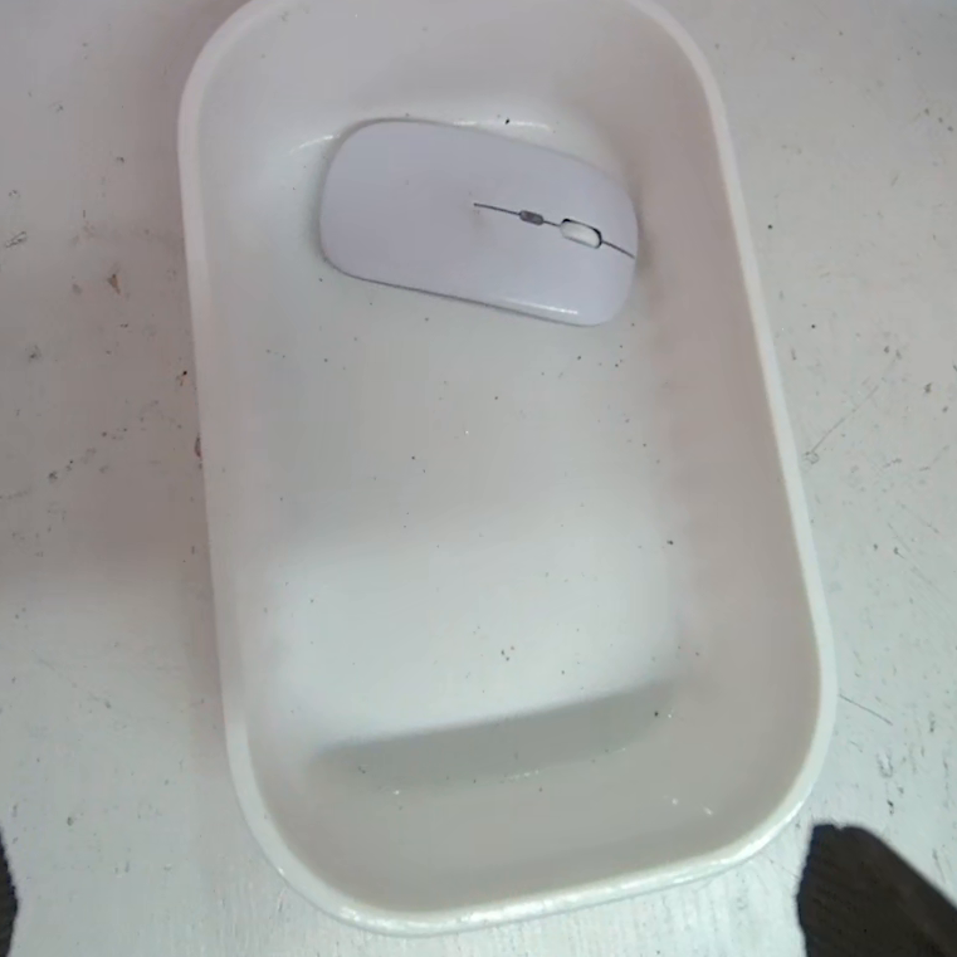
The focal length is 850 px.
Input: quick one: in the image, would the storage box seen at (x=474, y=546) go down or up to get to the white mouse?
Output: Up
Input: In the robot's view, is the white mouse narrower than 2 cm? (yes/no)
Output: No
